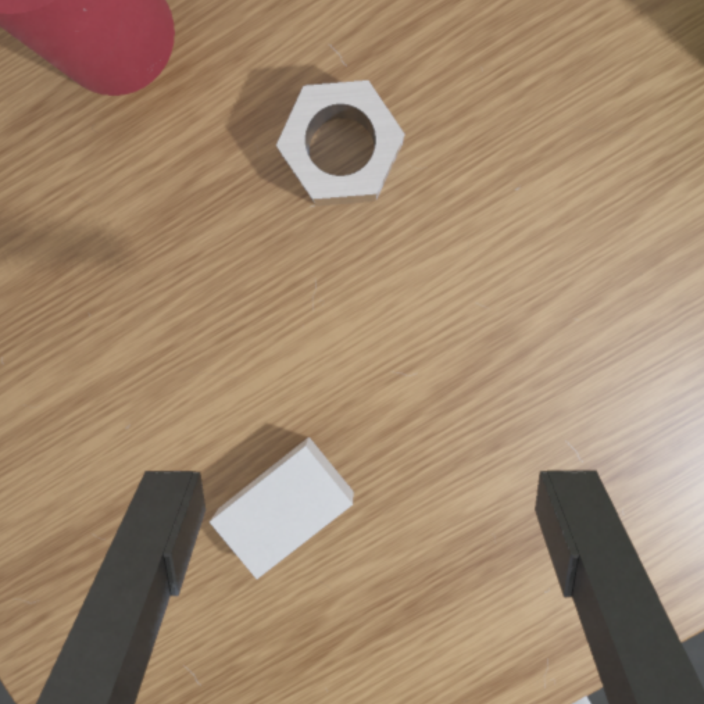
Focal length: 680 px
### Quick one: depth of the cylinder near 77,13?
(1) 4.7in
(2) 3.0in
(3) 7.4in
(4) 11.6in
3

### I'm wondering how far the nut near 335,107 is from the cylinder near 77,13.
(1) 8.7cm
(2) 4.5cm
1

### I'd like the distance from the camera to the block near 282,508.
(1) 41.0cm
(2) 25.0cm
2

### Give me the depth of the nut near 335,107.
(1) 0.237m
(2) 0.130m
1

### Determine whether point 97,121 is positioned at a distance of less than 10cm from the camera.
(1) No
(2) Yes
1

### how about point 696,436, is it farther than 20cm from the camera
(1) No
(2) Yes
2

